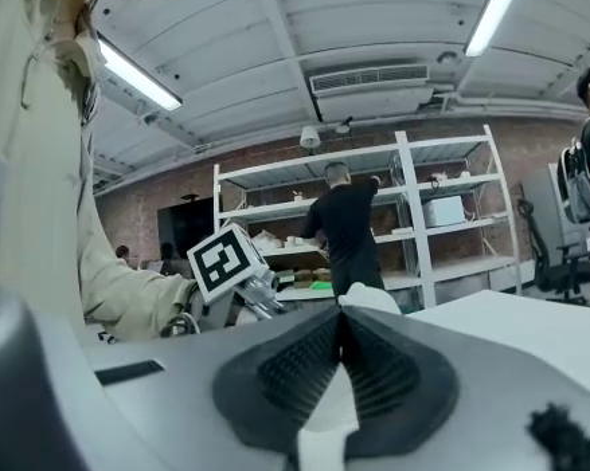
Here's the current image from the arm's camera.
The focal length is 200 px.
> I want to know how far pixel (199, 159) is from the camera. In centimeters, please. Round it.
Looks like 304 centimeters.
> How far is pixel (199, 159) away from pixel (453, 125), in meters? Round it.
Straight line: 3.84 meters.
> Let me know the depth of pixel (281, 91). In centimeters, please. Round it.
Estimated at 218 centimeters.
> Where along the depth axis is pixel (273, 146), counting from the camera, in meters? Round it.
About 2.74 meters.
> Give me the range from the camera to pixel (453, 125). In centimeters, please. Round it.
Roughly 197 centimeters from the viewpoint.
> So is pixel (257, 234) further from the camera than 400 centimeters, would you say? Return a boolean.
false
